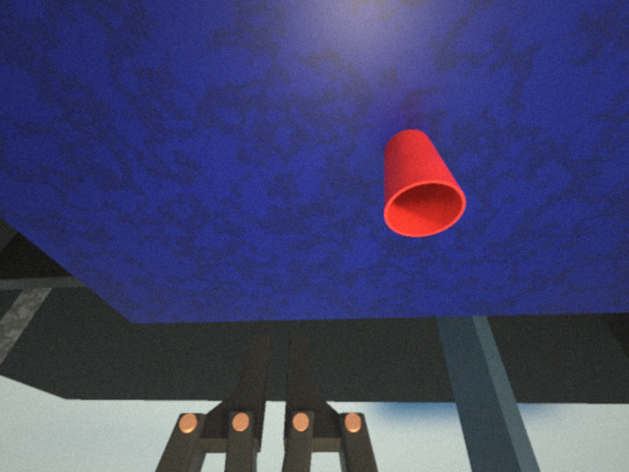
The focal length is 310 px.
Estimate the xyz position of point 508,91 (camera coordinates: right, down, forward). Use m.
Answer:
(0.200, -0.149, 0.324)

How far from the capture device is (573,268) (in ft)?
1.797

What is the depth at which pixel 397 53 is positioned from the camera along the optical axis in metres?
0.300

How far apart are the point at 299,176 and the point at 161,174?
0.186 m

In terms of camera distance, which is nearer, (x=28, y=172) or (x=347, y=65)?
(x=347, y=65)

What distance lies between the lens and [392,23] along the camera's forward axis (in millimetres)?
282

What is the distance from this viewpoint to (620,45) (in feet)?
0.948

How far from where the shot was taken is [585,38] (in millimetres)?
286

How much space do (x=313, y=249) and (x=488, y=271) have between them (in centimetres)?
32.0

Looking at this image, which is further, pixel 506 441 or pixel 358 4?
pixel 506 441

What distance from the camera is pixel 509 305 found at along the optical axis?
0.649 meters

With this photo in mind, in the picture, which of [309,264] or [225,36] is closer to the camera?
[225,36]

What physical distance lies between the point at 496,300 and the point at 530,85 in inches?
17.82

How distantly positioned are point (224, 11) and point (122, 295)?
614 mm

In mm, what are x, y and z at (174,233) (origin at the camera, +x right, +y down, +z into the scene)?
(-230, -4, 514)

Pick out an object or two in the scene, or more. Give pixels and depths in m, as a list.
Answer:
- cup (422, 201): 0.360 m

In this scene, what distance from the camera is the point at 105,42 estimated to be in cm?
30.2

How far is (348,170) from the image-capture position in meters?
0.406
